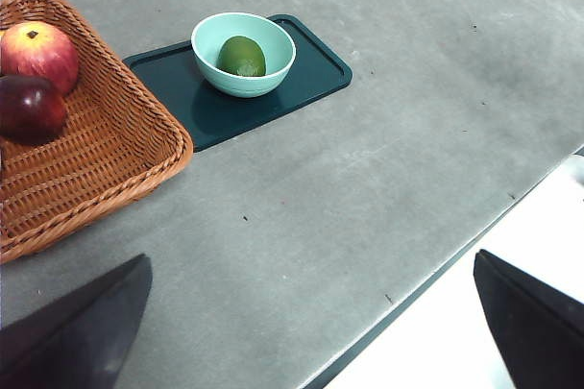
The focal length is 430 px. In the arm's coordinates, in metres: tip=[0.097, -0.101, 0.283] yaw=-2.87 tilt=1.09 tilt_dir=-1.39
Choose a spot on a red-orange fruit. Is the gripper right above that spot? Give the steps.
Red-orange fruit: at (38, 56)
Going straight down, the gripper lands: below the image
Gap right in the image ≈ -0.237 m
Gap up in the image ≈ 0.290 m
Image right, in the arm's axes = (cos(yaw), sin(yaw)) = (cos(-2.87), sin(-2.87)) = (-0.963, -0.268)
Image up, in the arm's axes = (-sin(yaw), cos(yaw)) = (0.268, -0.963)
Move = gap right × image right + gap up × image up = -0.237 × (-0.963, -0.268) + 0.290 × (0.268, -0.963) = (0.306, -0.216) m
Goal = tip + move = (0.097, -0.101) + (0.306, -0.216) = (0.403, -0.317) m
Length of the move = √(0.306² + (-0.216)²) = 0.375 m
Lined up (within 0.02 m)? 0.375 ≥ 0.02, so no
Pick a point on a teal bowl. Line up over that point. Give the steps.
Teal bowl: at (276, 65)
Going straight down, the gripper lands: below the image
Gap right in the image ≈ -0.011 m
Gap up in the image ≈ 0.385 m
Image right, in the arm's axes = (cos(yaw), sin(yaw)) = (cos(-2.87), sin(-2.87)) = (-0.963, -0.268)
Image up, in the arm's axes = (-sin(yaw), cos(yaw)) = (0.268, -0.963)
Move = gap right × image right + gap up × image up = -0.011 × (-0.963, -0.268) + 0.385 × (0.268, -0.963) = (0.114, -0.368) m
Goal = tip + move = (0.097, -0.101) + (0.114, -0.368) = (0.211, -0.469) m
Length of the move = √(0.114² + (-0.368)²) = 0.385 m
Already lined up (within 0.02 m)? 0.385 ≥ 0.02, so no
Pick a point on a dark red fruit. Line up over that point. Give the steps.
Dark red fruit: at (31, 107)
Going straight down, the gripper lands: below the image
Gap right in the image ≈ -0.225 m
Gap up in the image ≈ 0.234 m
Image right, in the arm's axes = (cos(yaw), sin(yaw)) = (cos(-2.87), sin(-2.87)) = (-0.963, -0.268)
Image up, in the arm's axes = (-sin(yaw), cos(yaw)) = (0.268, -0.963)
Move = gap right × image right + gap up × image up = -0.225 × (-0.963, -0.268) + 0.234 × (0.268, -0.963) = (0.279, -0.165) m
Goal = tip + move = (0.097, -0.101) + (0.279, -0.165) = (0.376, -0.266) m
Length of the move = √(0.279² + (-0.165)²) = 0.324 m
Already lined up (within 0.02 m)? 0.324 ≥ 0.02, so no
